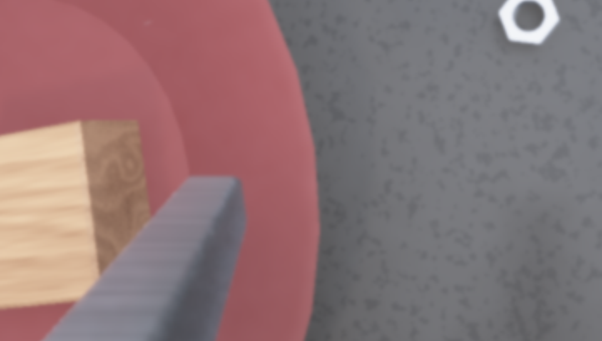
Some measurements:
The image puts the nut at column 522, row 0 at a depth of 12.4 centimeters.
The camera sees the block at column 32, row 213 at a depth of 15.0 centimeters.
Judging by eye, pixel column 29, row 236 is 15.1 centimeters from the camera.
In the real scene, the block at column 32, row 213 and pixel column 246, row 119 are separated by 4.8 centimeters, point to point.
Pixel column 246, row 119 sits 14.0 centimeters from the camera.
